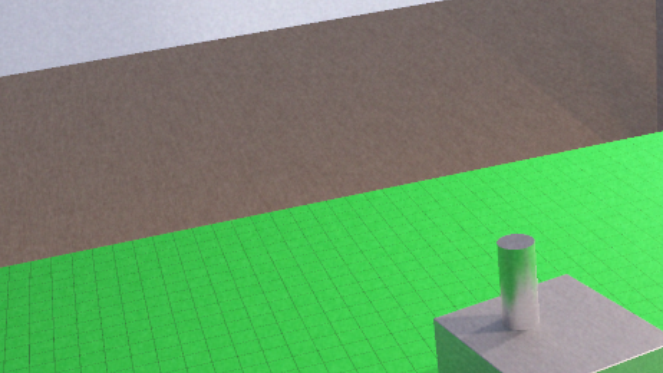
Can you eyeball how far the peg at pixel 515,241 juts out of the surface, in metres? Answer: 0.058
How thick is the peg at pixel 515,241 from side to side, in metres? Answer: 0.024
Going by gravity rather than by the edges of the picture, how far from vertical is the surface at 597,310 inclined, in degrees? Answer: 90
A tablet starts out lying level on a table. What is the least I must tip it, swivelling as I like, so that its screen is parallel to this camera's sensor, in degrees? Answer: 69
